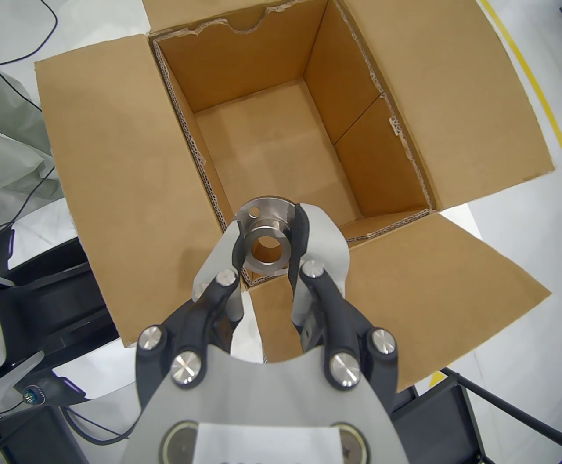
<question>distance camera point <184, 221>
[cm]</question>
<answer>From the lens, point <184, 221> is about 20.5 centimetres away.</answer>
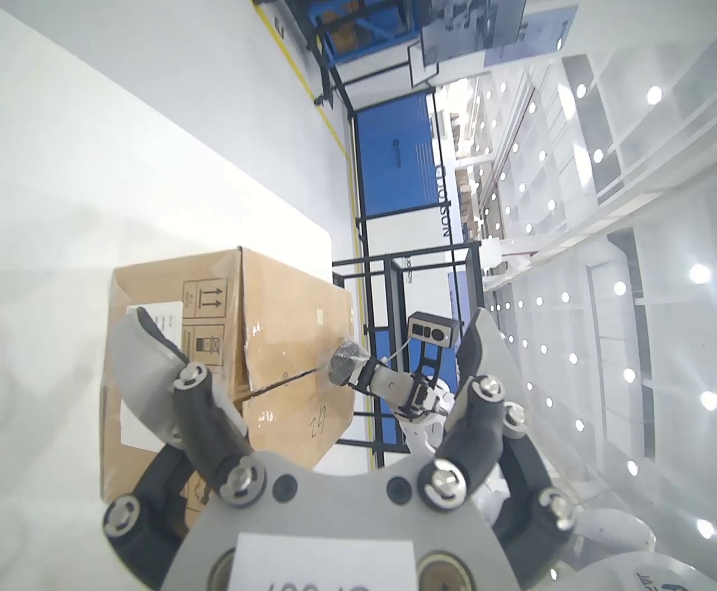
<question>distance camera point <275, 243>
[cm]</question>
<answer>From the lens, point <275, 243> is about 55.8 centimetres away.</answer>
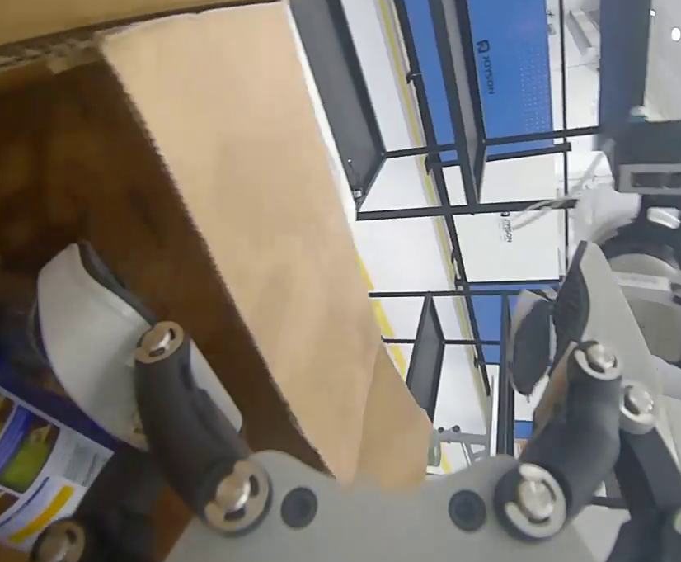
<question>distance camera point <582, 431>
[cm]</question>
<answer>From the lens, point <582, 431> is about 6.6 centimetres away.</answer>
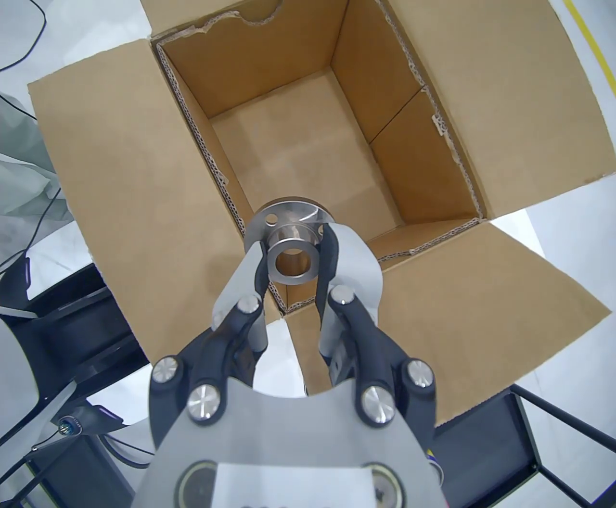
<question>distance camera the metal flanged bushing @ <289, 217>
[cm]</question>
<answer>From the lens, the metal flanged bushing @ <289, 217> is about 12.8 centimetres away.</answer>
